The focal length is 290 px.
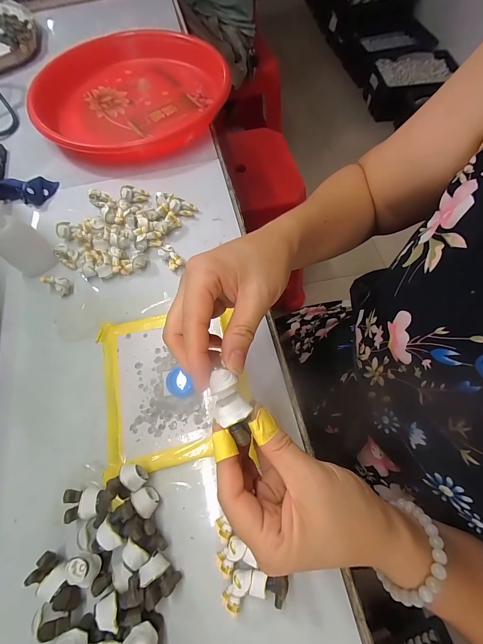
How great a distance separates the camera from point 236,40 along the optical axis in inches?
38.14

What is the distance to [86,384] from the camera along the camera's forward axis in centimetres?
28.7

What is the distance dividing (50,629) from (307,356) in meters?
0.372

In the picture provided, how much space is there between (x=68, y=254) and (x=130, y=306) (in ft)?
0.335

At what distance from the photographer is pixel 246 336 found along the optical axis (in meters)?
0.181

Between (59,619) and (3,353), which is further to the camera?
(3,353)

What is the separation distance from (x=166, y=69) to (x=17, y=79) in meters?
0.261

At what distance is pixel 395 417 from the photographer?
24.0 centimetres

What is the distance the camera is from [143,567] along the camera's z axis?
0.672 ft

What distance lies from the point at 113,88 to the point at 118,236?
340 millimetres

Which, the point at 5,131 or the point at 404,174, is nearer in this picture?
the point at 404,174

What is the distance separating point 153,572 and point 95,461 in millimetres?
101

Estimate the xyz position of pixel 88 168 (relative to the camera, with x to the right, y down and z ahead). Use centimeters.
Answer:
(-22.0, -21.9, 42.5)

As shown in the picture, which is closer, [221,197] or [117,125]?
[221,197]

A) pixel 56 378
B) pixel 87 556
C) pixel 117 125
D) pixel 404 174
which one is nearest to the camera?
pixel 87 556

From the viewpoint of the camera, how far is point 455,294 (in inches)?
7.56

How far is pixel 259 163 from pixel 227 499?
81.4cm

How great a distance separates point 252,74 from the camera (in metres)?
1.068

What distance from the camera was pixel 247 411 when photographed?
173 millimetres

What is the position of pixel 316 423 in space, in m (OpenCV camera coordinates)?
(0.102, 0.139, 0.380)

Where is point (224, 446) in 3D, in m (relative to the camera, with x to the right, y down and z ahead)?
(-0.010, 0.073, 0.163)

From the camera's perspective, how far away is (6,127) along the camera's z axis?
480mm

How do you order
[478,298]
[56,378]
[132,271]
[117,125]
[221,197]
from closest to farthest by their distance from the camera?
[478,298], [56,378], [132,271], [221,197], [117,125]
